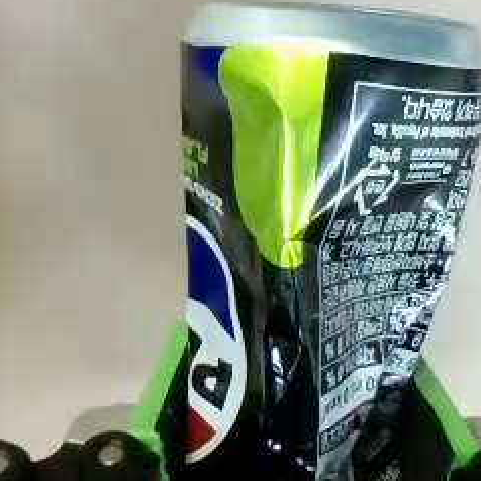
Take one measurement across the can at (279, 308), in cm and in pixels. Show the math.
Physical span ≈ 3.9 cm
Edges: (186, 302), (432, 318)
Span in pixels = √((432 - 186)² + (318 - 302)²) = 247 px
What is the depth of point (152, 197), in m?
0.193
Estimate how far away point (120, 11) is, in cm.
17.7
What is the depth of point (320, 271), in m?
0.103
